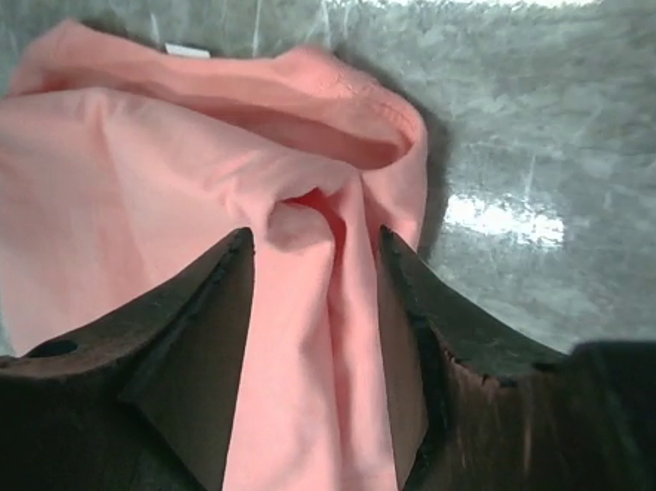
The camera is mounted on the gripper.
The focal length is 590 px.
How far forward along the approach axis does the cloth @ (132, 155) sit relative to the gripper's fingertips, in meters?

Measured along the approach axis, the fingertips are short of the cloth @ (132, 155) by 0.072 m.

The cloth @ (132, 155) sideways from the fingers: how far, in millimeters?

Laterally, the cloth @ (132, 155) lies away from the gripper tips by 76 mm to the left.

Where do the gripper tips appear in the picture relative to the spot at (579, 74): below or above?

The gripper tips appear below the spot at (579, 74) in the picture.

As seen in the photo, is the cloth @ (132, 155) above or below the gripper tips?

In the photo, the cloth @ (132, 155) is above the gripper tips.

